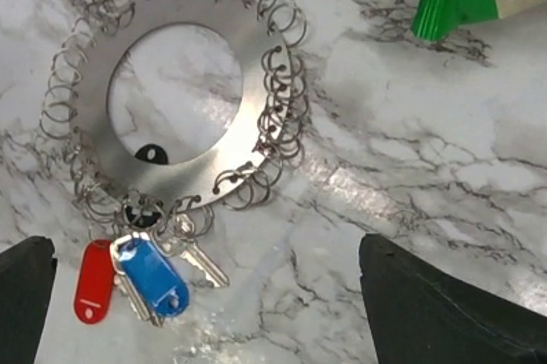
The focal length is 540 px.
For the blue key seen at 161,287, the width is 2.3 cm.
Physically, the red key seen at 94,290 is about 4.8 cm in length.
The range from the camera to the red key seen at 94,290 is 30.8 cm.
